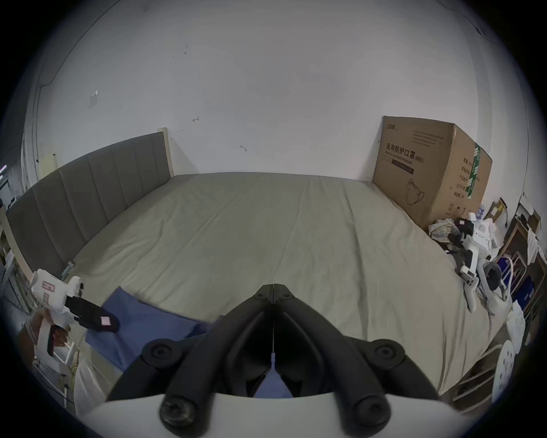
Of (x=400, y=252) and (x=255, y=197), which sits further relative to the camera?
(x=255, y=197)

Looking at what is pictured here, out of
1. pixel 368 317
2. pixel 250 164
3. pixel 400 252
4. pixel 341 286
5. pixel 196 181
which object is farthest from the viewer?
pixel 250 164

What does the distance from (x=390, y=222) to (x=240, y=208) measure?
0.616m

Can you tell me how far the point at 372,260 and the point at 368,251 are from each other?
0.039m

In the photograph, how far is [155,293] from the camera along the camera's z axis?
0.920ft

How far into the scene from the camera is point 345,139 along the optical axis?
898mm

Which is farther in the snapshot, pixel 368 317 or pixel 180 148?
pixel 180 148

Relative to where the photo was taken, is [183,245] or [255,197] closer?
[183,245]

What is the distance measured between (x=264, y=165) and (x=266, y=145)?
0.444 ft

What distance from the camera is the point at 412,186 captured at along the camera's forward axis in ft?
1.967

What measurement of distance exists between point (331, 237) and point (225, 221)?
0.350m

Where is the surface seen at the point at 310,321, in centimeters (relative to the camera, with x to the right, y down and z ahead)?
(1.8, 4.9, 6.6)

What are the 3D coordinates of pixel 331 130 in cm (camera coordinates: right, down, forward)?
(36.3, -55.6, 87.9)

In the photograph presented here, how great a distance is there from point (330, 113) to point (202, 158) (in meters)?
0.901

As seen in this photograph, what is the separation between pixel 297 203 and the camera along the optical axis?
2.178ft

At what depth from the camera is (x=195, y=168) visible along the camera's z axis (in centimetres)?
105.6

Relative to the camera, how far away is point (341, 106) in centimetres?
78.7

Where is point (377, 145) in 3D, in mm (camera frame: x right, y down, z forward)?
(719, -505, 888)

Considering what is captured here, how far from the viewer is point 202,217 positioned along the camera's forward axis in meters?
0.556

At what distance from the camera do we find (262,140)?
0.944 metres

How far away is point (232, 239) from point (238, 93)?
35.18 inches

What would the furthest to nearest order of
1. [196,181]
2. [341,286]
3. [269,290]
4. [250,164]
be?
[250,164], [196,181], [341,286], [269,290]

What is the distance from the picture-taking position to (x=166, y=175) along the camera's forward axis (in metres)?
0.974
